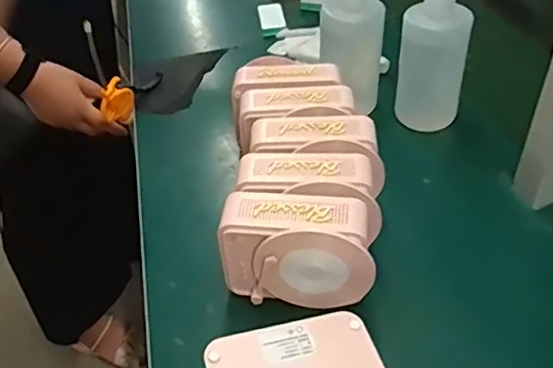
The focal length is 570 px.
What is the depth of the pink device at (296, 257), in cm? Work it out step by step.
Edges: (219, 255), (372, 255)
Actual size ≈ 13.8 cm
Size in the image = 372 − 219 = 153 px
Distance = focal length × actual size / size in the image = 570 × 13.8 / 153 = 51.4 cm
